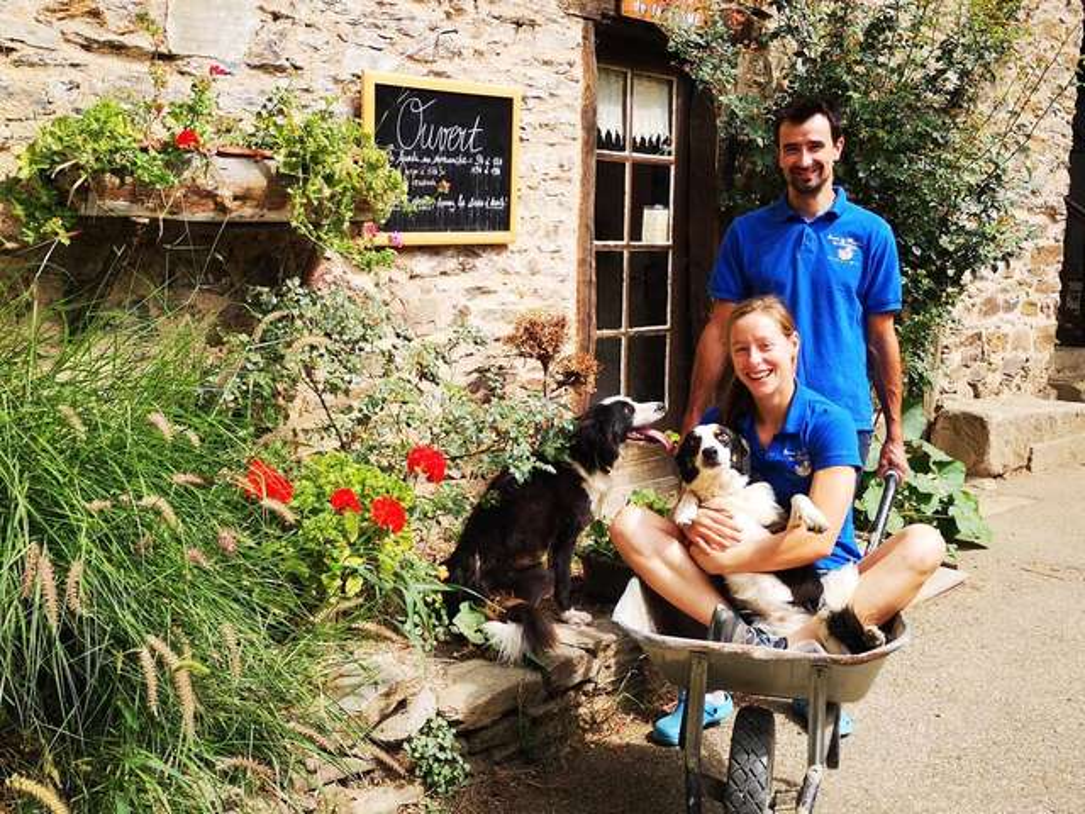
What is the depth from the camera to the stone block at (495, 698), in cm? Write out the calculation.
Edge pixels: (436, 692), (543, 691)
Physical size across the view: about 31.6 cm
Size in the image = sqrt((543 - 436)^2 + (692 - 691)^2) = 107 px
Focal length: about 1180 px
Distance from the camera = focal length * physical size / size in the image = 1180 * 31.6 / 107 = 348.5 cm
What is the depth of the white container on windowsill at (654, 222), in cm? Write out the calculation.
Edge pixels: (656, 204), (656, 244)
Physical size across the view: about 20.2 cm
Size in the image = 244 - 204 = 40 px
Distance from the camera = focal length * physical size / size in the image = 1180 * 20.2 / 40 = 595.9 cm
